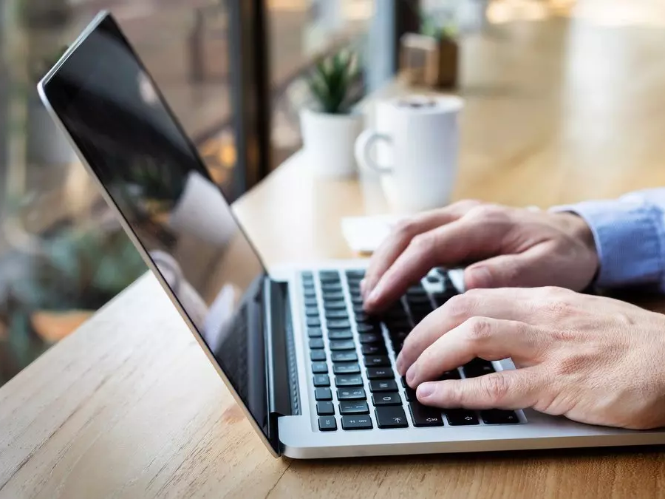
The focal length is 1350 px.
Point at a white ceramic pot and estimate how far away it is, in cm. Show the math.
Location: (330, 142)
Endpoints: (323, 113), (338, 177)
Size in pixels = √((338 − 323)² + (177 − 113)²) = 66 px
Real size ≈ 5.9 cm
Distance = focal length × real size ÷ size in pixels = 1350 × 5.9 ÷ 66 = 120.7 cm
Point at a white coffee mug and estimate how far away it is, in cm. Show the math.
Location: (414, 150)
Endpoints: (408, 212), (418, 96)
Size in pixels = √((418 − 408)² + (212 − 96)²) = 116 px
Real size ≈ 9.6 cm
Distance = focal length × real size ÷ size in pixels = 1350 × 9.6 ÷ 116 = 111.7 cm
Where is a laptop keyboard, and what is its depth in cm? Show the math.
Location: (374, 357)
Endpoints: (301, 277), (516, 423)
Size in pixels = √((516 − 301)² + (423 − 277)²) = 260 px
Real size ≈ 15.1 cm
Distance = focal length × real size ÷ size in pixels = 1350 × 15.1 ÷ 260 = 78.4 cm
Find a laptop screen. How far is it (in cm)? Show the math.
Location: (163, 201)
Endpoints: (82, 41), (273, 446)
Size in pixels = √((273 − 82)² + (446 − 41)²) = 448 px
Real size ≈ 25.8 cm
Distance = focal length × real size ÷ size in pixels = 1350 × 25.8 ÷ 448 = 77.7 cm
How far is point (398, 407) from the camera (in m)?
0.72
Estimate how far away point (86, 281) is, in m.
1.27
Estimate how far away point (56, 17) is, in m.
1.18
